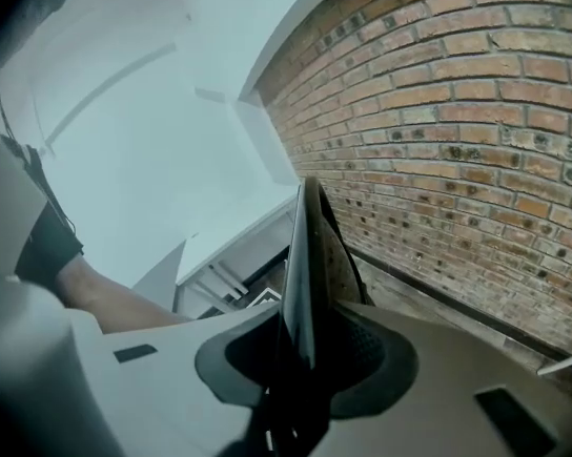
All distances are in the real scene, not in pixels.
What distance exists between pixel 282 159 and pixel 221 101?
60.8cm

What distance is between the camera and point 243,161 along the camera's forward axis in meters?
1.085

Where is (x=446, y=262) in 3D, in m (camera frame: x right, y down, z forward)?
(0.697, 0.160, 0.488)

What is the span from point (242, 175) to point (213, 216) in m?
0.366

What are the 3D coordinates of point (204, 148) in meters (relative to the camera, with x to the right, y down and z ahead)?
(-0.568, -0.535, 0.972)

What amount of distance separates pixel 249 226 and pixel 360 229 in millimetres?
679

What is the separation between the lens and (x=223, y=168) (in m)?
1.058

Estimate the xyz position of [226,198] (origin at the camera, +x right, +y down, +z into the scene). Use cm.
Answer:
(-43.9, -22.0, 113.6)

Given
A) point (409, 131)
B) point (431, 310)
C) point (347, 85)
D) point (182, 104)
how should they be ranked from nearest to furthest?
1. point (409, 131)
2. point (347, 85)
3. point (431, 310)
4. point (182, 104)

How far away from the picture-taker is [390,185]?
0.556 metres

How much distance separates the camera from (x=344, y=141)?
0.619 m

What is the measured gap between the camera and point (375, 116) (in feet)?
1.383

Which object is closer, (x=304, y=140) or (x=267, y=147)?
(x=304, y=140)

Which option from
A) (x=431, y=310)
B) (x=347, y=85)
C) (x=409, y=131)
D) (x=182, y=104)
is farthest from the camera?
(x=182, y=104)

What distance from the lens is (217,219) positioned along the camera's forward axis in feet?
3.711

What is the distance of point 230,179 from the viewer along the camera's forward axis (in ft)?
3.613

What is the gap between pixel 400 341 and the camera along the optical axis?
0.049 meters

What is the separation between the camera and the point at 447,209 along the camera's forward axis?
1.260ft

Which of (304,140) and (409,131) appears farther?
(304,140)

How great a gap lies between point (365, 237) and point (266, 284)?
3.302 ft

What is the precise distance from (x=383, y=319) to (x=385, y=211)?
752 millimetres

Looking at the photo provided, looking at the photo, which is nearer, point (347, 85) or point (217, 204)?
point (347, 85)

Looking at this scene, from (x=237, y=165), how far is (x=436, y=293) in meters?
1.512
